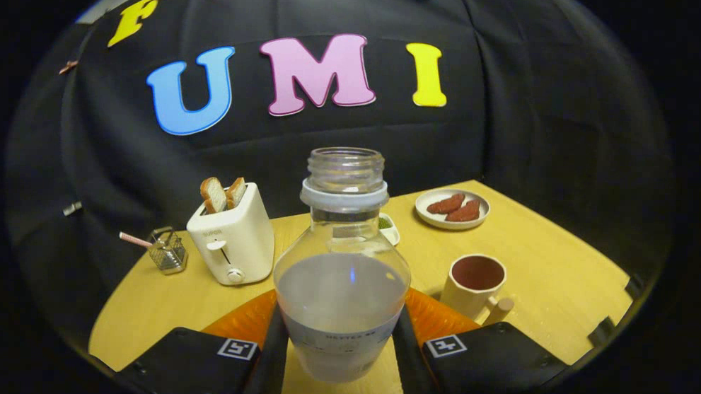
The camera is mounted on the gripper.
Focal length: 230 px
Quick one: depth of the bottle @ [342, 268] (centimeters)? Its depth is about 8.7 cm.
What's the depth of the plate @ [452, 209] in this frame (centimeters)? The depth is 56.5 cm.
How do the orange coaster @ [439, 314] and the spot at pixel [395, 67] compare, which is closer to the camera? The orange coaster @ [439, 314] is nearer.
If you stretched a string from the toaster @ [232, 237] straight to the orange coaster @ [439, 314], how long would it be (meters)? Approximately 0.339 m.
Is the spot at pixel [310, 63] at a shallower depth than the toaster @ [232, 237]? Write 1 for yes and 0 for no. 0
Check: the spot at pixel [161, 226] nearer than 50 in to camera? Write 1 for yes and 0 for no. 1
